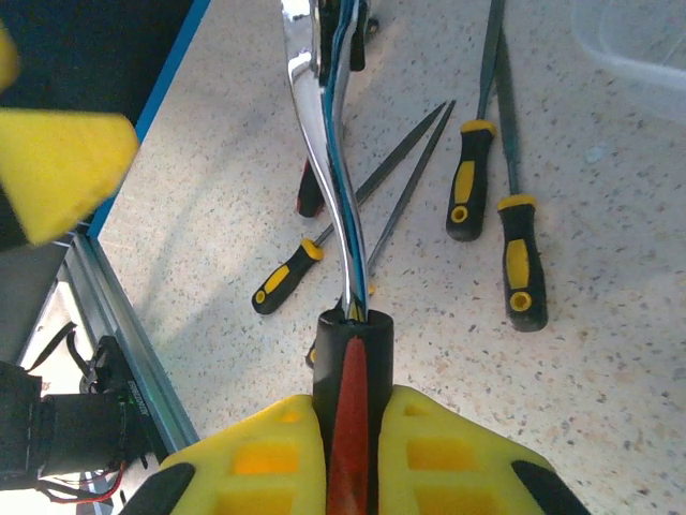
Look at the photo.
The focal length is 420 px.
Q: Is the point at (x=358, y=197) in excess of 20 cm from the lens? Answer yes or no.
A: Yes.
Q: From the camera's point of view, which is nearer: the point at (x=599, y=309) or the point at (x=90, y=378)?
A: The point at (x=599, y=309).
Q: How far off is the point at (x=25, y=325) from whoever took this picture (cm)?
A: 59.5 cm.
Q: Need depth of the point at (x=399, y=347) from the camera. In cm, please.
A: 22.2 cm.
